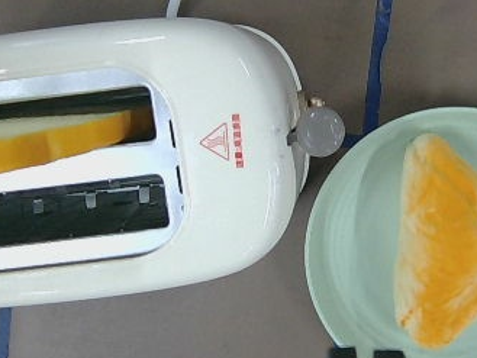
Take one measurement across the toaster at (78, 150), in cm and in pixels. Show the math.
Real size: about 12.6 cm
Opposite edges: (65, 28), (95, 296)
Size in pixels = sqrt((95 - 65)^2 + (296 - 28)^2) = 270 px
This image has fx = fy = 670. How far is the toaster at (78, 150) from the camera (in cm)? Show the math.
Distance = focal length * real size / size in pixels = 670 * 12.6 / 270 = 31.3 cm
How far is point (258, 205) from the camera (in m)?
0.312
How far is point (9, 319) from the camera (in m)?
0.488
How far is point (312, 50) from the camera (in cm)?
45.6
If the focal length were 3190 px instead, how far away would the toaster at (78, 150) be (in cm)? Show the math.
Distance = focal length * real size / size in pixels = 3190 * 12.6 / 270 = 148.9 cm
